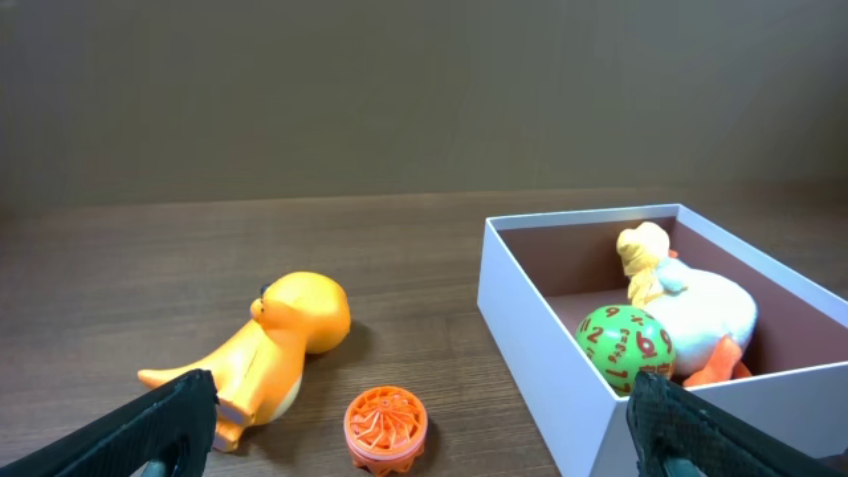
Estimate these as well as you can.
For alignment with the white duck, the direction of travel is right.
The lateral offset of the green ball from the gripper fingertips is 13.0 cm to the right.
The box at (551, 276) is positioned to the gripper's right.
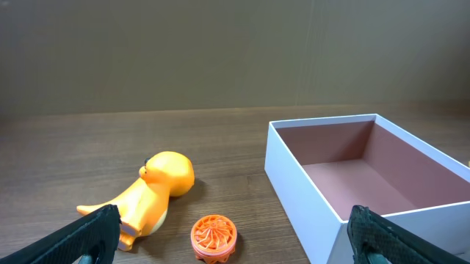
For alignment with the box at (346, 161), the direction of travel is right.
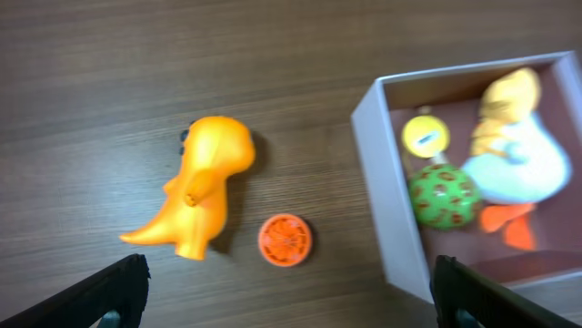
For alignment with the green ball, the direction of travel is right.
